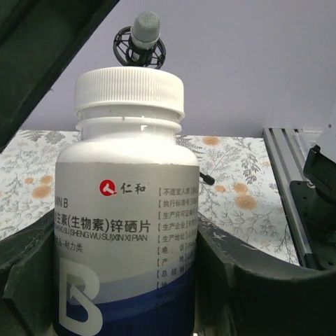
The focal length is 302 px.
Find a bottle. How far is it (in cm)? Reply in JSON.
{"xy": [126, 210], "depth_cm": 8.4}
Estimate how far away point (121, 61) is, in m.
0.541
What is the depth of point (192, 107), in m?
0.757
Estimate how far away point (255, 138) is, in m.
0.727
